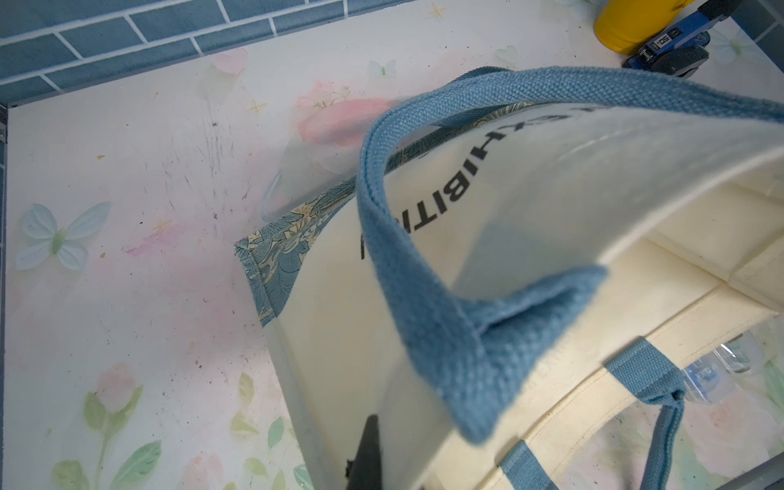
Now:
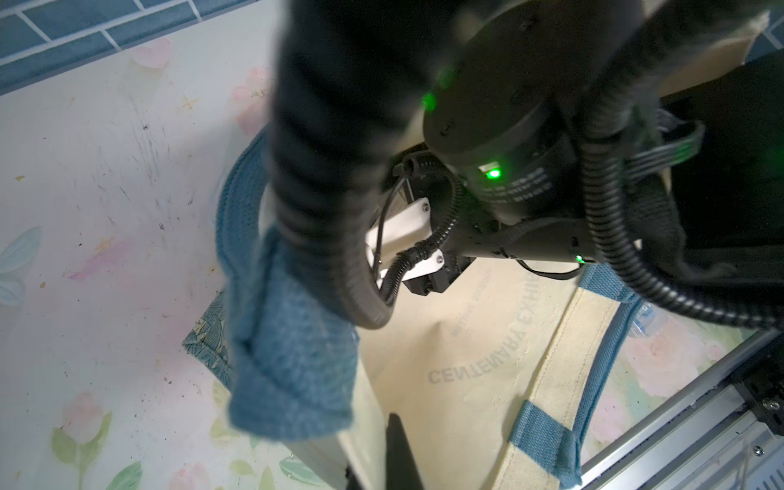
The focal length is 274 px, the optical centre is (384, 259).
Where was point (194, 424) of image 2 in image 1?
[217, 413]
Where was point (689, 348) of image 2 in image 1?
[758, 424]
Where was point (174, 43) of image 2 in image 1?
[251, 53]
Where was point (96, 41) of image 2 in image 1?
[184, 46]
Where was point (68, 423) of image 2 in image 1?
[102, 390]
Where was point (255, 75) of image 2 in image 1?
[318, 87]
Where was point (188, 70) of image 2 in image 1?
[259, 77]
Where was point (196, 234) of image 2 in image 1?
[245, 227]
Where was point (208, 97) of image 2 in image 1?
[273, 103]
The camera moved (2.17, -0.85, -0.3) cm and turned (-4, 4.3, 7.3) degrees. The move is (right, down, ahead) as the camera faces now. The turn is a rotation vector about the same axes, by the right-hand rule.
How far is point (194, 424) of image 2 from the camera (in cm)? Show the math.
Same point in image 1: (217, 413)
Lens distortion: small, but non-square pixels can throw off triangulation
Depth by eye ≈ 28.2 cm
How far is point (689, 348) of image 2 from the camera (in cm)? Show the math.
Same point in image 1: (758, 424)
Lens distortion: small, but non-square pixels can throw off triangulation
Depth by eye ≈ 33.6 cm
